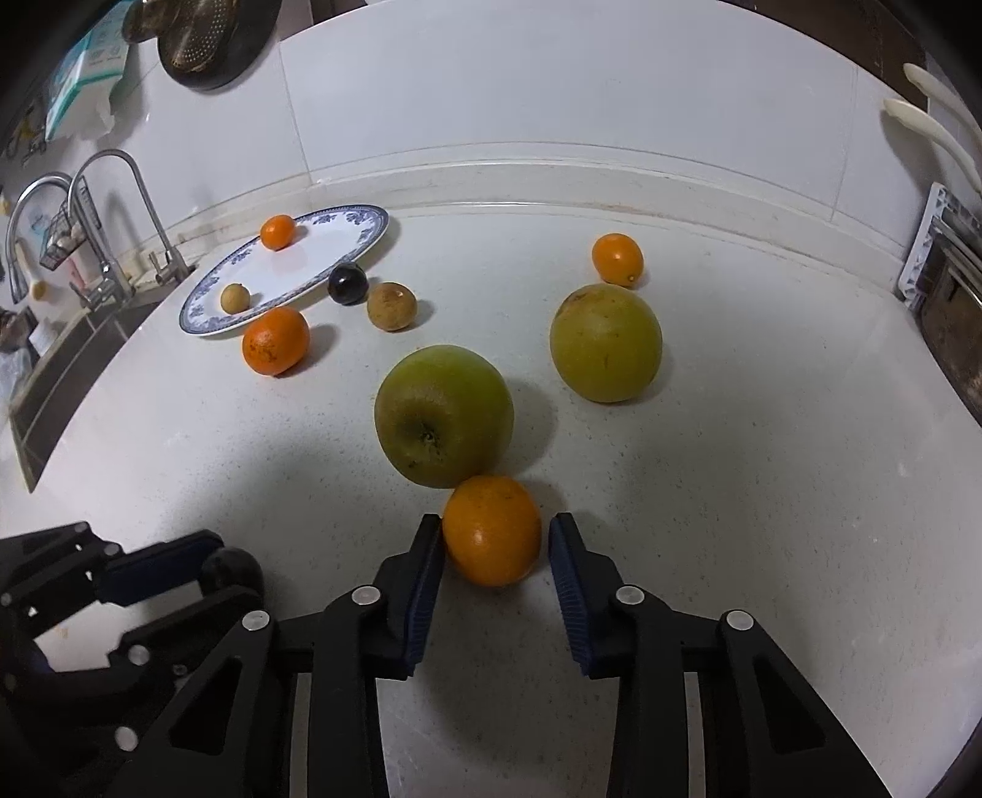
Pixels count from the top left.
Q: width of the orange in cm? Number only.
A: 2.9
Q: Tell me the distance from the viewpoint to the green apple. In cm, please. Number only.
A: 11.4
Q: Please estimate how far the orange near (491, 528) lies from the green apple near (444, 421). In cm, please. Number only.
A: 3.5
